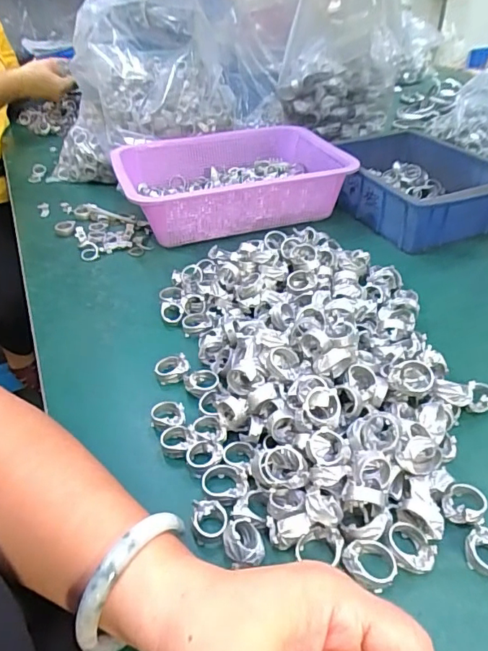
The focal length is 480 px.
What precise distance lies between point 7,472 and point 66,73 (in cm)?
90.2

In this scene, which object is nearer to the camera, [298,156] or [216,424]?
[216,424]

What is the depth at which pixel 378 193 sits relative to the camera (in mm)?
615

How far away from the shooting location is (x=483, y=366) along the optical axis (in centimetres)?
43.3

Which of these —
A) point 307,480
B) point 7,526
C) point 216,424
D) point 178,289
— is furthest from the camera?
point 178,289

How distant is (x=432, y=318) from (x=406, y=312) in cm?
4.1

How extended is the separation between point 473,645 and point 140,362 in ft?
1.057

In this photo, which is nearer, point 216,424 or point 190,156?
point 216,424

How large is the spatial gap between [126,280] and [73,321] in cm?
8.3

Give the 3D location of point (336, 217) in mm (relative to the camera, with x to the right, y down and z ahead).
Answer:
(133, -154, 689)

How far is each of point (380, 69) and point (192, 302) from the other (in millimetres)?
543

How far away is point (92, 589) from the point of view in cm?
20.9

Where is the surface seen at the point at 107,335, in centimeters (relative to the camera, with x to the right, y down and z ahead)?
(-13.8, 1.0, 48.5)

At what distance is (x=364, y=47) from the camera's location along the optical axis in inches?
29.45

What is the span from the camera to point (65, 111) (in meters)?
1.041

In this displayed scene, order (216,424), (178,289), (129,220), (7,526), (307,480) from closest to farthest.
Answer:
(7,526), (307,480), (216,424), (178,289), (129,220)

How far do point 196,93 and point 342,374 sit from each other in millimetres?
559

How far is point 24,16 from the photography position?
224.7 centimetres

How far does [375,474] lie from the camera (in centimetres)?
31.0

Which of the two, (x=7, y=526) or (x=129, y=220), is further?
(x=129, y=220)

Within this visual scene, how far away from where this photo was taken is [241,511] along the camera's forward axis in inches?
12.06

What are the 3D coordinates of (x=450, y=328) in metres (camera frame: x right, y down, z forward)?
(0.204, 0.002, 0.476)

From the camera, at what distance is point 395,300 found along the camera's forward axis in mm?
483
